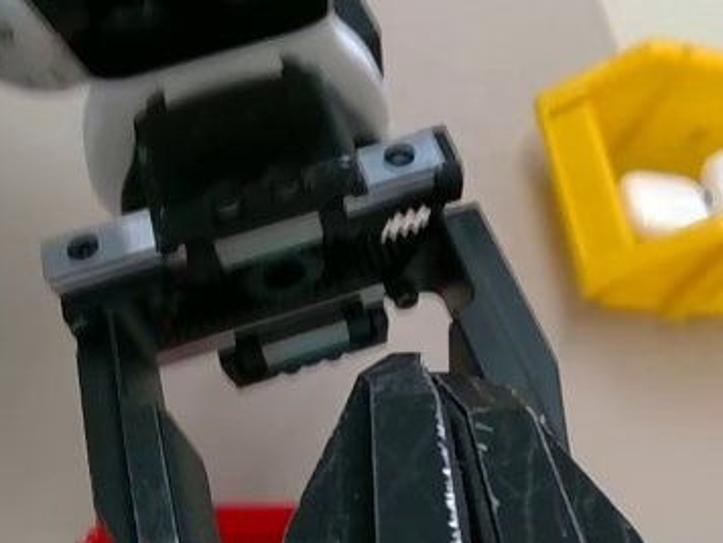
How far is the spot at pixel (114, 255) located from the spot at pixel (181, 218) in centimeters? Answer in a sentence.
Going straight from the spot at pixel (114, 255) to the spot at pixel (181, 218) covers 1.3 cm.
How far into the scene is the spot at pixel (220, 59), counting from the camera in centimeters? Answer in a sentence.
The camera is separated from the spot at pixel (220, 59) by 14.3 cm.
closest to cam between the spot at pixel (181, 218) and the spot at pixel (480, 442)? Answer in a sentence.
The spot at pixel (181, 218) and the spot at pixel (480, 442) differ in depth, and the closer of them is the spot at pixel (480, 442).
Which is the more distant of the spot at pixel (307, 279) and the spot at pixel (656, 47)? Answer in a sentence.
Between the spot at pixel (307, 279) and the spot at pixel (656, 47), the greater distance from the camera belongs to the spot at pixel (656, 47).
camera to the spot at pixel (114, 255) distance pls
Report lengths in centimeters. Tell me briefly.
The spot at pixel (114, 255) sits 13.8 cm from the camera.
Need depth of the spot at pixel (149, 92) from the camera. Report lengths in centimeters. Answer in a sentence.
The spot at pixel (149, 92) lies at roughly 14.7 cm from the camera.
